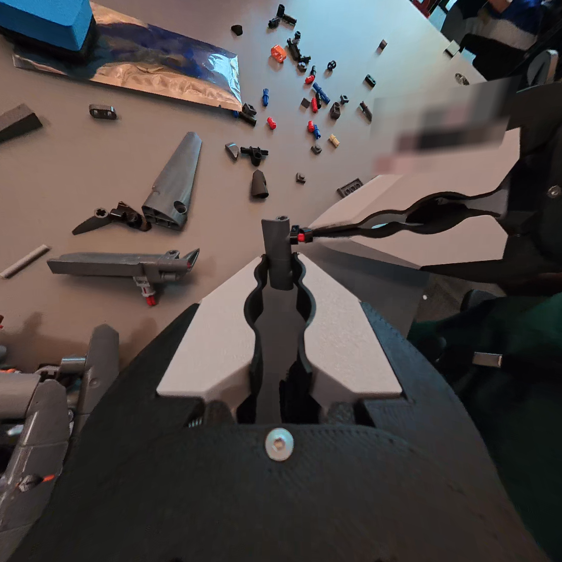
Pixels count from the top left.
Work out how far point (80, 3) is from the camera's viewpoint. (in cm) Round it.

I'd say 16 centimetres.

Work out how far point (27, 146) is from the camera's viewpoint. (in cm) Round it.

I'd say 15 centimetres.

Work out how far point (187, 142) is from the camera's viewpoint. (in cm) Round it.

I'd say 18 centimetres.

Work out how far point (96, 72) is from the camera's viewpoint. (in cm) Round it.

I'd say 17 centimetres.

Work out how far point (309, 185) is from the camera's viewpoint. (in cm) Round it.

I'd say 22 centimetres.

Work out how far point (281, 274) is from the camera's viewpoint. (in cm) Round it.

I'd say 14 centimetres.

